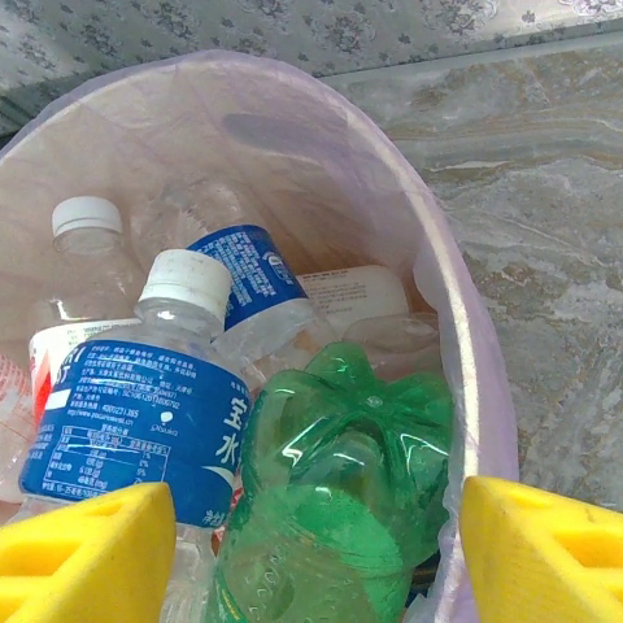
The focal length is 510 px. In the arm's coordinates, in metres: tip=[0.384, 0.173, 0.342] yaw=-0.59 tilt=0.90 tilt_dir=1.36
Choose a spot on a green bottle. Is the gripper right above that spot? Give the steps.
Green bottle: at (349, 493)
Going straight down, the gripper lands at: (369, 504)
Gap right in the picture ≈ -0.004 m
Gap up in the picture ≈ 0.002 m
Picture right, in the arm's axes = (cos(yaw), sin(yaw)) = (cos(-0.59), sin(-0.59)) = (0.831, -0.556)
Picture up, in the arm's axes = (-sin(yaw), cos(yaw)) = (0.556, 0.831)
Move = gap right × picture right + gap up × picture up = -0.004 × (0.831, -0.556) + 0.002 × (0.556, 0.831) = (-0.002, 0.004) m
Target = tip + move = (0.384, 0.173) + (-0.002, 0.004) = (0.382, 0.177) m
Distance to move = √((-0.002)² + 0.004²) = 0.004 m
Lined up (within 0.02 m)? 0.004 < 0.02, so yes
